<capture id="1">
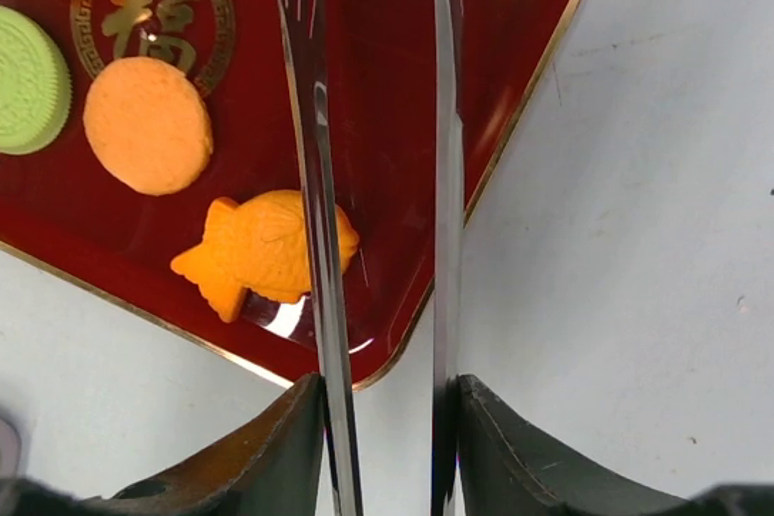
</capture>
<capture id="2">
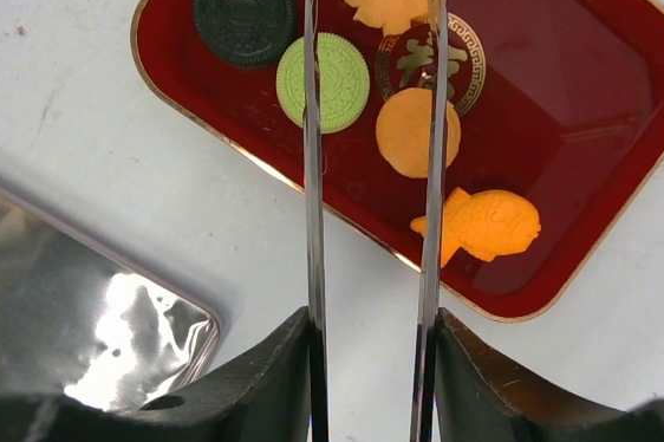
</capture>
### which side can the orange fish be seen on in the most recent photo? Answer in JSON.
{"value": "right"}

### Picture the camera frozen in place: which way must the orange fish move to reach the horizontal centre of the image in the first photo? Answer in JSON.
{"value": "right"}

